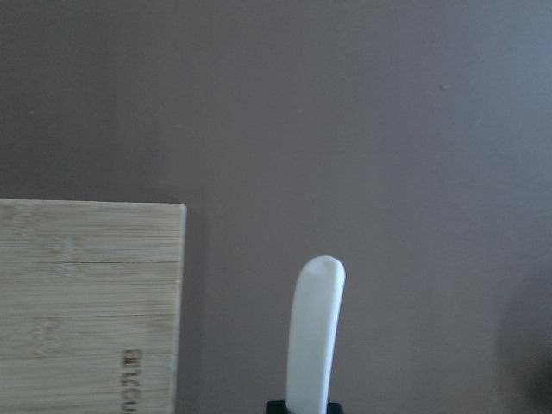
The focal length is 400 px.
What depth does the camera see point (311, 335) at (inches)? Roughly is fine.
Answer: 5 inches
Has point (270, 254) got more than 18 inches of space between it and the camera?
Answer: no
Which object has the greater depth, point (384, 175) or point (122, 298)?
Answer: point (384, 175)
